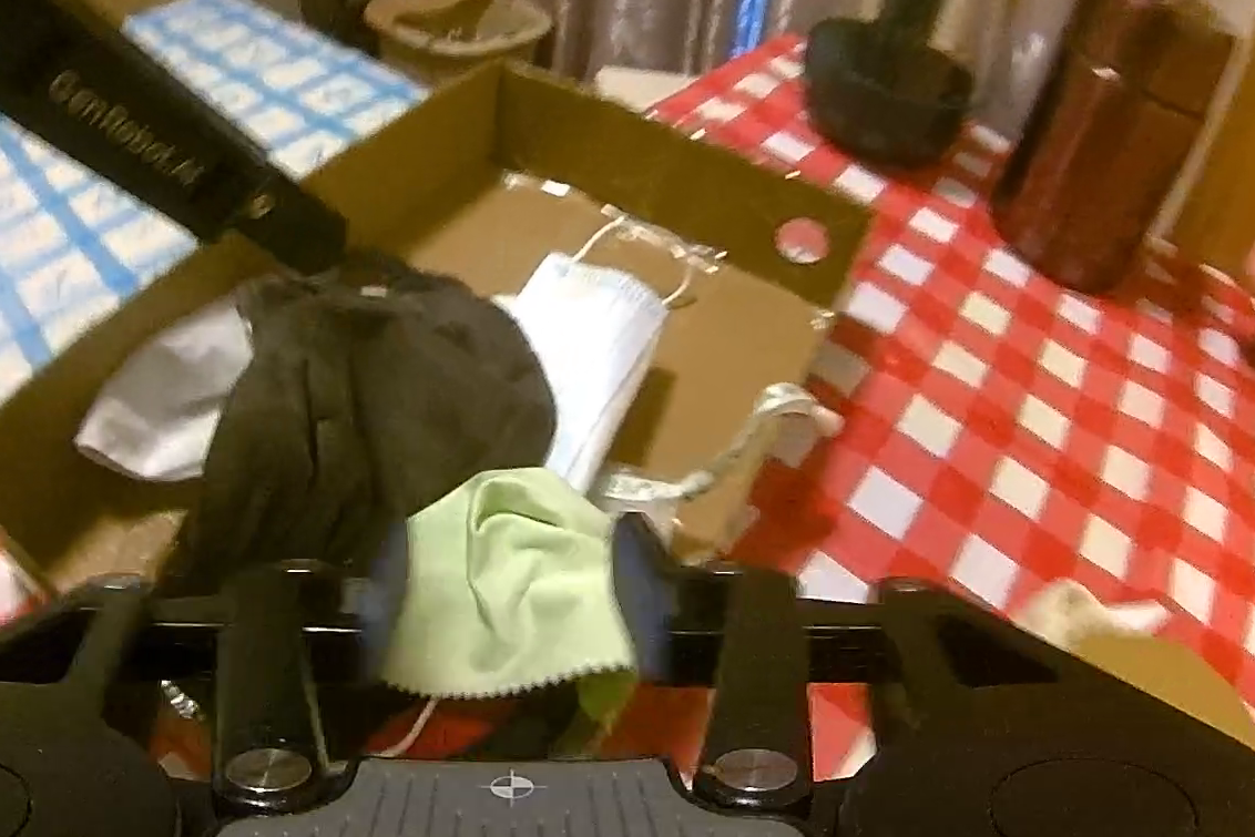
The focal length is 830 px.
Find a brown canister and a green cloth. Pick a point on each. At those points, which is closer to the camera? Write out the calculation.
Brown canister: at (1119, 113), depth ~ 36.5 cm
Green cloth: at (509, 603), depth ~ 21.6 cm
Comparison: 21.6 < 36.5
Closer: green cloth
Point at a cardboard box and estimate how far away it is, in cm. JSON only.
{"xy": [447, 187], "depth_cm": 42.6}
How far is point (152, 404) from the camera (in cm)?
27.9
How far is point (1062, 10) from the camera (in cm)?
108.1
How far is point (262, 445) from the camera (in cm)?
21.6
